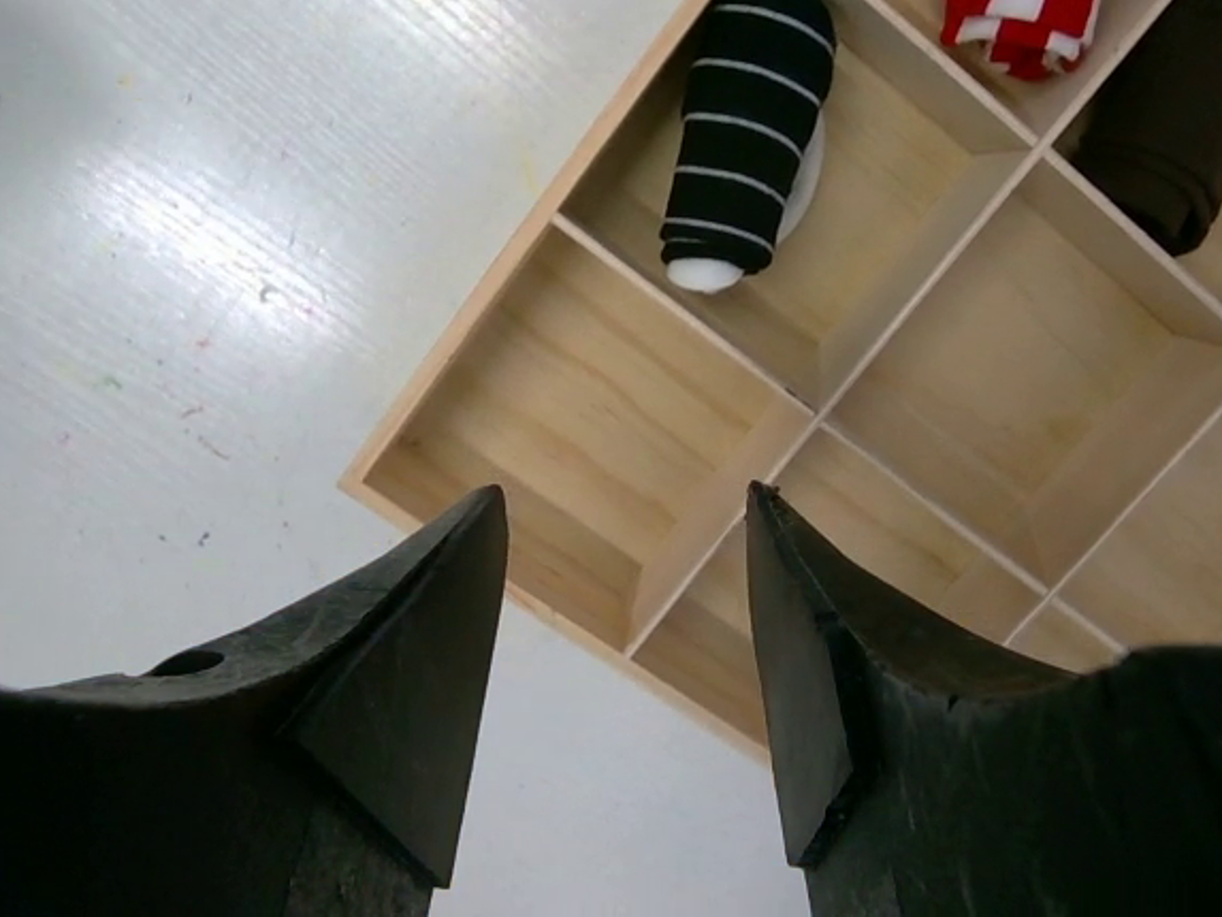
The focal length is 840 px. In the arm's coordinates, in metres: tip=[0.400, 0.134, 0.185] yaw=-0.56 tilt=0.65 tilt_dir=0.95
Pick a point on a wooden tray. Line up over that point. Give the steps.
Wooden tray: pixel (1046, 421)
Going straight down, the gripper lands at: (626, 347)
Offset right in the picture ≈ 0.165 m
Offset up in the picture ≈ -0.031 m
Picture right, in the arm's axes = (cos(yaw), sin(yaw)) = (cos(-0.56), sin(-0.56)) = (0.847, -0.531)
Picture up, in the arm's axes = (-sin(yaw), cos(yaw)) = (0.531, 0.847)
Move = offset right · picture right + offset up · picture up = 0.165 · (0.847, -0.531) + (-0.031) · (0.531, 0.847) = (0.123, -0.114) m
Target = tip + move = (0.400, 0.134) + (0.123, -0.114) = (0.523, 0.020) m
Length of the move = √(0.123² + (-0.114)²) = 0.168 m
Lined up already (within 0.02 m)? 0.168 ≥ 0.02, so no
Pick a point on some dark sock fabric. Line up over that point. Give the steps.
Dark sock fabric: pixel (1182, 105)
Going straight down, the gripper lands at: (626, 347)
Offset right in the picture ≈ 0.173 m
Offset up in the picture ≈ 0.081 m
Picture right, in the arm's axes = (cos(yaw), sin(yaw)) = (cos(-0.56), sin(-0.56)) = (0.847, -0.531)
Picture up, in the arm's axes = (-sin(yaw), cos(yaw)) = (0.531, 0.847)
Move = offset right · picture right + offset up · picture up = 0.173 · (0.847, -0.531) + 0.081 · (0.531, 0.847) = (0.190, -0.023) m
Target = tip + move = (0.400, 0.134) + (0.190, -0.023) = (0.590, 0.111) m
Length of the move = √(0.190² + (-0.023)²) = 0.191 m
Lined up already (within 0.02 m)? 0.191 ≥ 0.02, so no
